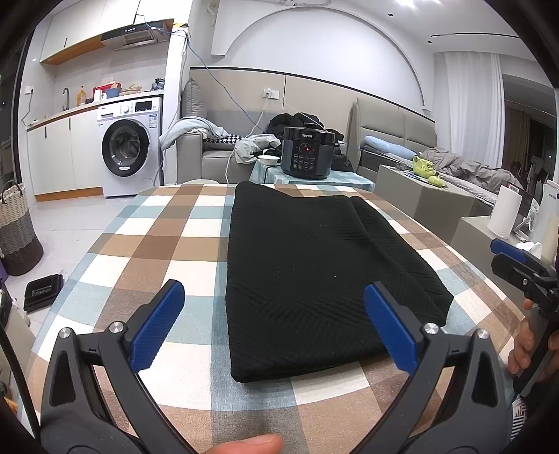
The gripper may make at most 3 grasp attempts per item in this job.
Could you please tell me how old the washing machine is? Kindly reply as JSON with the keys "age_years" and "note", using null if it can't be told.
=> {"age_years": null, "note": "The photo does not show the washing machine's age."}
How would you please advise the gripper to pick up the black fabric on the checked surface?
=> Pinch a fold gently and lift slowly.
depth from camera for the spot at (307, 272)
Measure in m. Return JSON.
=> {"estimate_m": 0.27}
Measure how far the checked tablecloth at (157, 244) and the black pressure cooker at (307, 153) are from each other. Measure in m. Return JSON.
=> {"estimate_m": 0.95}
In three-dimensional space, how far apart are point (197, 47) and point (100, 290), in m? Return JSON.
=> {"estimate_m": 2.54}
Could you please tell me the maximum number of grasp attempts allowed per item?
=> 3 attempts
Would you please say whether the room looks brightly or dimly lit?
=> Brightly lit.
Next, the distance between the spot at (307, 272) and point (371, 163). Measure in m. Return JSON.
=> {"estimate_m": 2.66}
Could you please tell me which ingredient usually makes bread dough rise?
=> Yeast.
